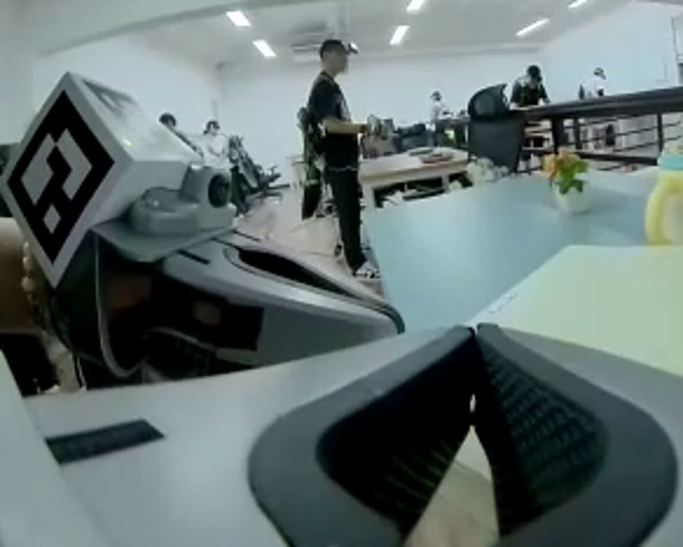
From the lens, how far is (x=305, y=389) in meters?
0.09

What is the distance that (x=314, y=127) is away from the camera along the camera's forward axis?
246.1 centimetres

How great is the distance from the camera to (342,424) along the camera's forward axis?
3.01 inches

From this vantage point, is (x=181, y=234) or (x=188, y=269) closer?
(x=188, y=269)

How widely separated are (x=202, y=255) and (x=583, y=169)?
72.5 centimetres

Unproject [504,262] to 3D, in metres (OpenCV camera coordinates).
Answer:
(0.266, -0.007, 0.558)

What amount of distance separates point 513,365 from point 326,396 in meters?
0.05

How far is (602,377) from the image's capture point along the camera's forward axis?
69 mm

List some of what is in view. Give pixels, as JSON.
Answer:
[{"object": "folder", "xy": [651, 305]}]

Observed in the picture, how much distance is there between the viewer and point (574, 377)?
72 millimetres

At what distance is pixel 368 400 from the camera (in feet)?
0.27

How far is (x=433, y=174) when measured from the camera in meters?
2.07

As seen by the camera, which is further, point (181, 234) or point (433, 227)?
point (433, 227)

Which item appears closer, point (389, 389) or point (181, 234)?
point (389, 389)

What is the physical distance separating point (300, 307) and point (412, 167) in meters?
2.09

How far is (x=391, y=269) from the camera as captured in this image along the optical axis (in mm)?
664

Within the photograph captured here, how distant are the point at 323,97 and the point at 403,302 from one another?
221.2cm

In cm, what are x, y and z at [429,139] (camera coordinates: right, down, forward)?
(93.4, -149.8, 372.7)
